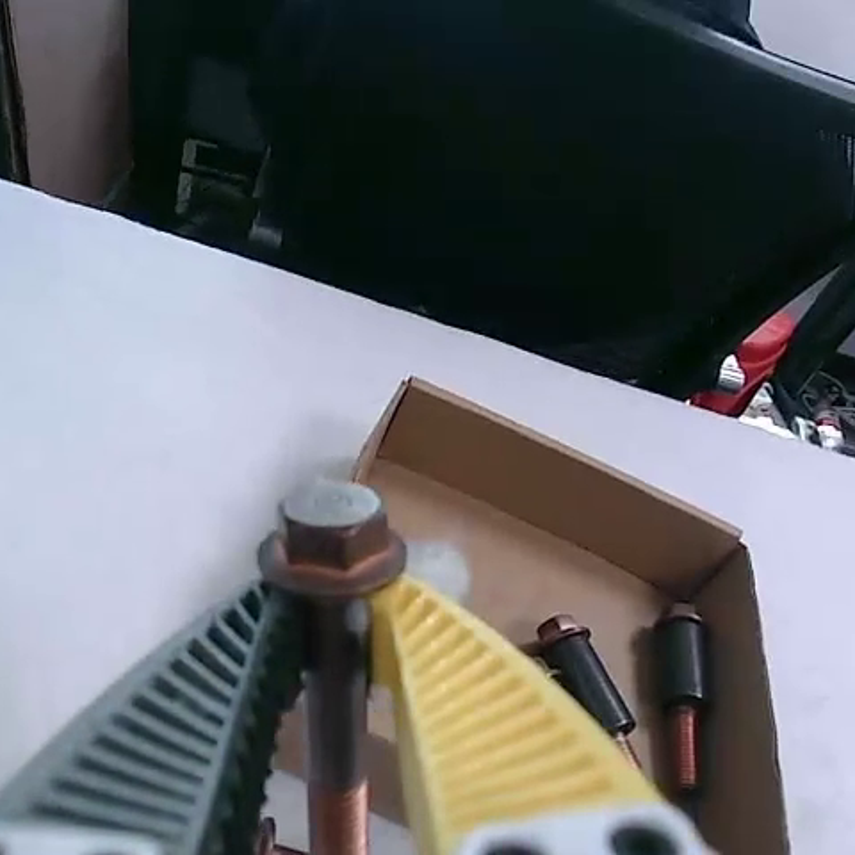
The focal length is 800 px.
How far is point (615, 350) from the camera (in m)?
0.732
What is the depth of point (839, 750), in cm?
31.9
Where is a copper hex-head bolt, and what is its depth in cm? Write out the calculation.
Position in the image: (677, 633)
Edge pixels: (678, 602), (689, 794)
Span in pixels = sqrt((689 - 678)^2 + (794 - 602)^2) = 192 px
Actual span ≈ 7.4 cm
Distance from the camera = focal length * actual span / span in pixels = 800 * 7.4 / 192 = 30.8 cm
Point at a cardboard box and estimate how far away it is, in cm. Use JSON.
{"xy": [560, 533], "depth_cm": 35.7}
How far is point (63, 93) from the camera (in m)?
1.212
